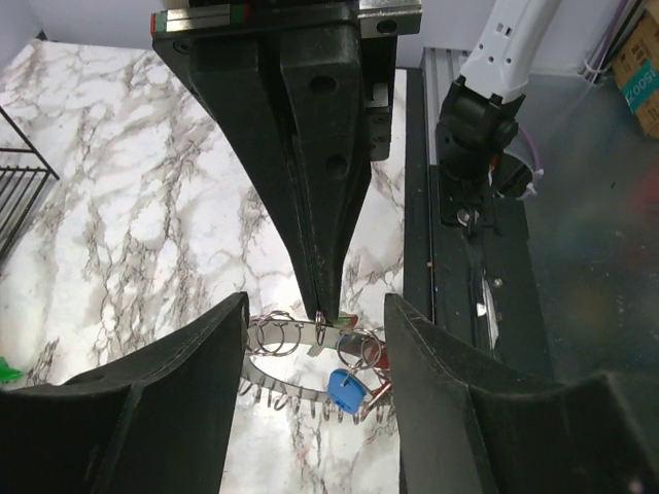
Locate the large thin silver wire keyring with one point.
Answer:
(293, 336)

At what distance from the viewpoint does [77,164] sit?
58.1cm

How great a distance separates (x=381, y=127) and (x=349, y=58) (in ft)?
0.21

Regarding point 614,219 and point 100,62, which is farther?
point 100,62

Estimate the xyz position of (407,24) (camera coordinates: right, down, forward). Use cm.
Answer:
(2.2, -6.8, 11.9)

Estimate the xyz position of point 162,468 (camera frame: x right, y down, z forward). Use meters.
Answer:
(-0.032, 0.040, 0.074)

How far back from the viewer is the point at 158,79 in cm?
69.3

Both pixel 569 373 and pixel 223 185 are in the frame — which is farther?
pixel 223 185

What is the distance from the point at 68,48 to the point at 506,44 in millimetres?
764

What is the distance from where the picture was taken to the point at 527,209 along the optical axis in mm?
548

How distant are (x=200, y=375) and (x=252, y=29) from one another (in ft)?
0.31

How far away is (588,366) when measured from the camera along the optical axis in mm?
432

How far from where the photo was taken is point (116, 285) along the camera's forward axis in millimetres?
475

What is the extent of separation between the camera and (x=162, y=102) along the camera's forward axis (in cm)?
66.0

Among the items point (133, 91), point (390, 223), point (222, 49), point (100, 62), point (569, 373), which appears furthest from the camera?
point (100, 62)

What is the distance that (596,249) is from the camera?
0.52 metres

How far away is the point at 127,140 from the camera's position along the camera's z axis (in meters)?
0.61

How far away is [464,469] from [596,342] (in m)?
0.47
